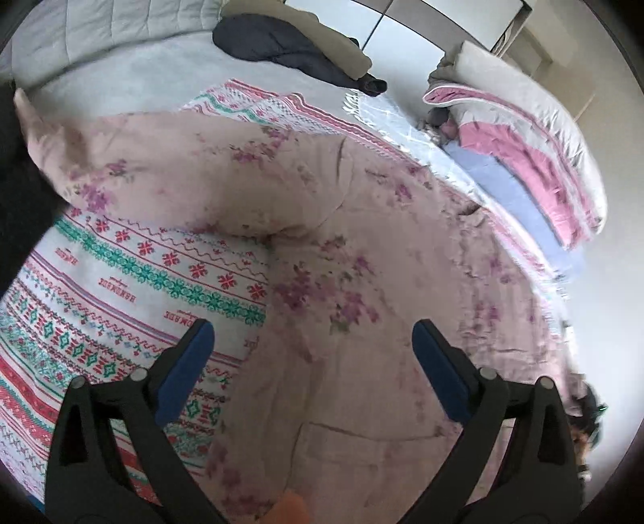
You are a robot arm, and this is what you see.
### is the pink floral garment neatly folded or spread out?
spread out

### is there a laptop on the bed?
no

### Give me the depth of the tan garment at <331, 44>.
538 mm

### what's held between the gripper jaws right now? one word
nothing

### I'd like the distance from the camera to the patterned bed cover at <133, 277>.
156 mm

